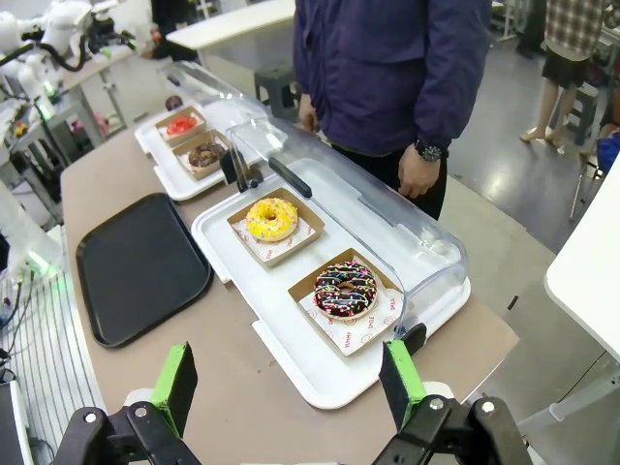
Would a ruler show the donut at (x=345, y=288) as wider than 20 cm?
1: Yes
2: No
2

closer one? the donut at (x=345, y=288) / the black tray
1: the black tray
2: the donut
2

